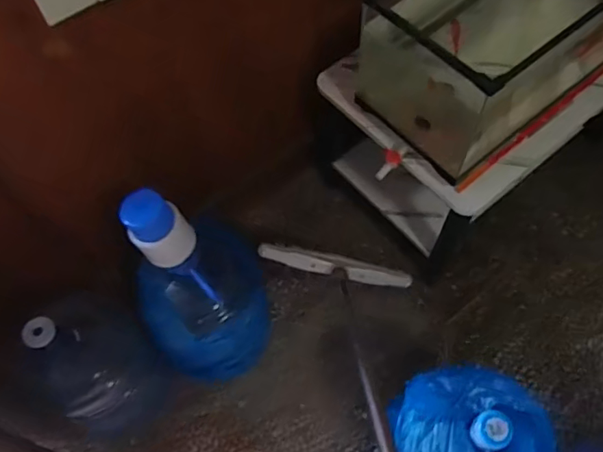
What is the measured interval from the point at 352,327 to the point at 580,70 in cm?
80.6

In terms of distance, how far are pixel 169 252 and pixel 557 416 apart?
1089 millimetres

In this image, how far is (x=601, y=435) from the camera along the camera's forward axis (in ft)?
4.55

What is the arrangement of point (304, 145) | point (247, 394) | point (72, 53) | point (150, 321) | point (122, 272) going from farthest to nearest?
point (304, 145), point (247, 394), point (122, 272), point (150, 321), point (72, 53)

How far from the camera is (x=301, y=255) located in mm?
1185

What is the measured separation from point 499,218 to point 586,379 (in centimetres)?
49.4

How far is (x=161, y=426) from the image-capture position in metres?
1.36

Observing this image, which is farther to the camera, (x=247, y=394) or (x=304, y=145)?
(x=304, y=145)

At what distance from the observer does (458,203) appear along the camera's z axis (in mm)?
1165

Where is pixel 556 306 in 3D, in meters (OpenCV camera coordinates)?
(0.722, 0.228, 1.528)

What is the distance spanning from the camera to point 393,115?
1184 mm

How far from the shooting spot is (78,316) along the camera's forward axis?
3.965 feet

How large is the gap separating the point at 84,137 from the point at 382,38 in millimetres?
632

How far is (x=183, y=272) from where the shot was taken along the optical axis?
1014 millimetres

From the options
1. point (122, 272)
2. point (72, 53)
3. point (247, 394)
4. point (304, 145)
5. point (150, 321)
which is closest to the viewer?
point (72, 53)

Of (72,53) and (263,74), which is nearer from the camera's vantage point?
(72,53)

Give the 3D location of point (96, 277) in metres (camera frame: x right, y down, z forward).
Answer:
(-0.453, 0.113, 1.197)

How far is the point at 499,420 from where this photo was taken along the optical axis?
887 millimetres

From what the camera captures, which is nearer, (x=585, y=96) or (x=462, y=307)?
(x=585, y=96)

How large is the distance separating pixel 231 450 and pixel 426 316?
622mm

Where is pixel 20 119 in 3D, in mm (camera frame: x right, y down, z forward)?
(-470, -179, 905)

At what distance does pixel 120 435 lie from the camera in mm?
1351

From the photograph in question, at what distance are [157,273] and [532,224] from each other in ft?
3.70
